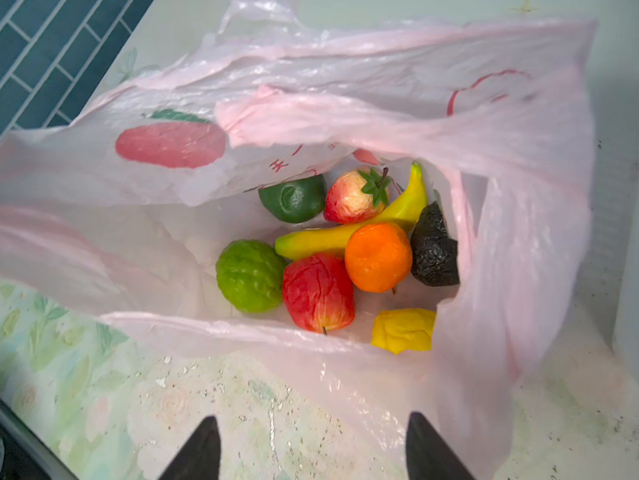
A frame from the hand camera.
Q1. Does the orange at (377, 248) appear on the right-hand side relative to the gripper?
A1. yes

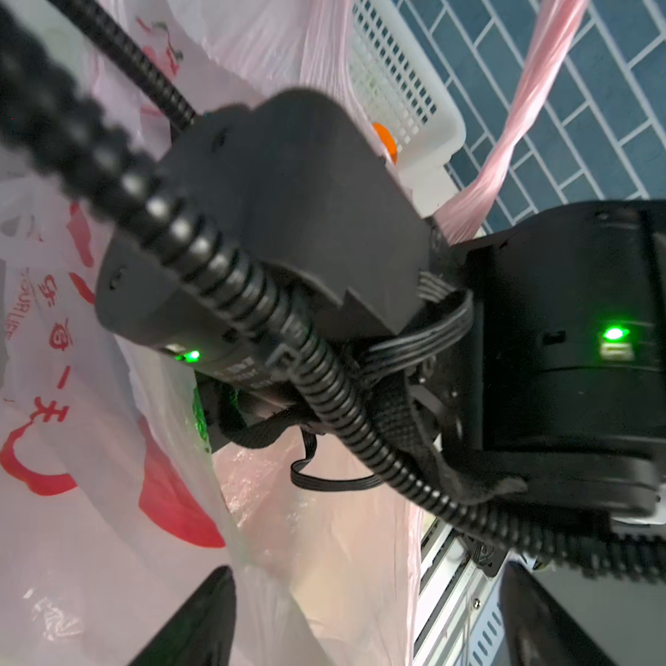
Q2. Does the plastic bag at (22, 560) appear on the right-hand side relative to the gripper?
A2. no

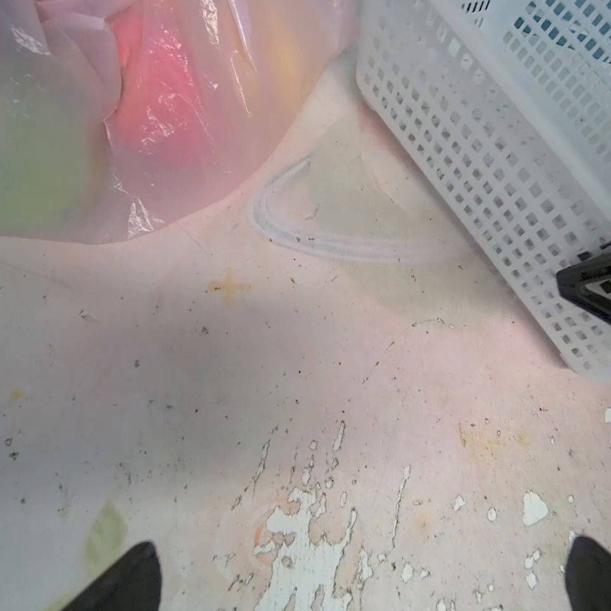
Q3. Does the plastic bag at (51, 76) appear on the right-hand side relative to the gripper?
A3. no

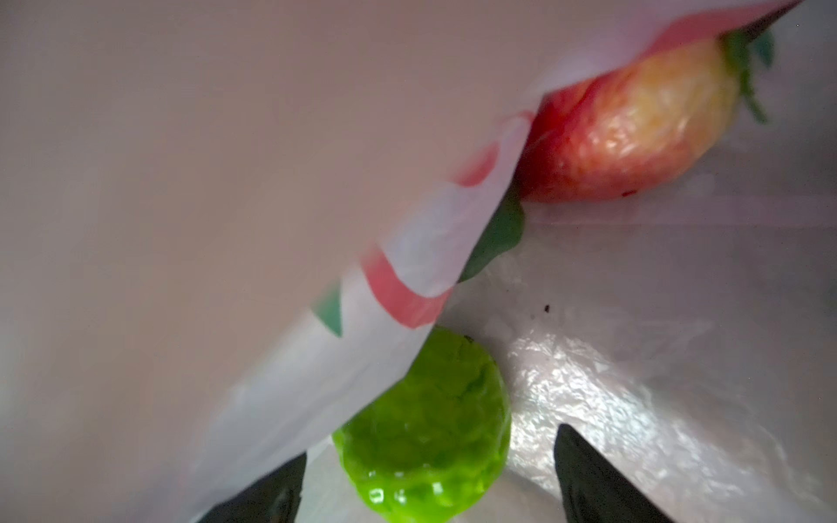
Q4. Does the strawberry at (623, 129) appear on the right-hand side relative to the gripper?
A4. yes

